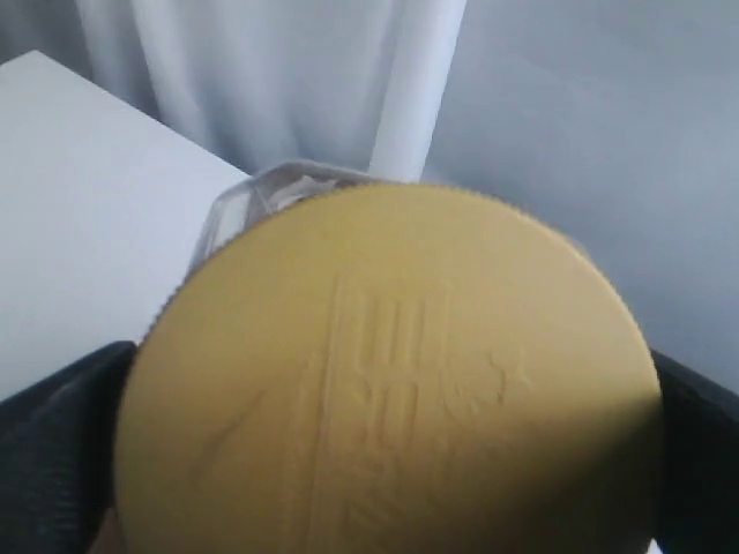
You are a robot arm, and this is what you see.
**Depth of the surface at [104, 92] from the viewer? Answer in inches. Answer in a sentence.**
The surface at [104, 92] sits 32.6 in from the camera.

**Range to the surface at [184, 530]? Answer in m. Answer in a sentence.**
The surface at [184, 530] lies at roughly 0.078 m from the camera.

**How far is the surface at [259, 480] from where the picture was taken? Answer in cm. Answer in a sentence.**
The estimated depth of the surface at [259, 480] from the camera is 7.7 cm.

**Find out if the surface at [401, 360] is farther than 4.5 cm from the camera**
yep

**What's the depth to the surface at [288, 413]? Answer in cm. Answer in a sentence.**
The surface at [288, 413] has a depth from the camera of 7.8 cm.

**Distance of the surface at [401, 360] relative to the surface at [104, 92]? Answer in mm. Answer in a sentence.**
The actual distance between the surface at [104, 92] and the surface at [401, 360] is close to 878 mm.

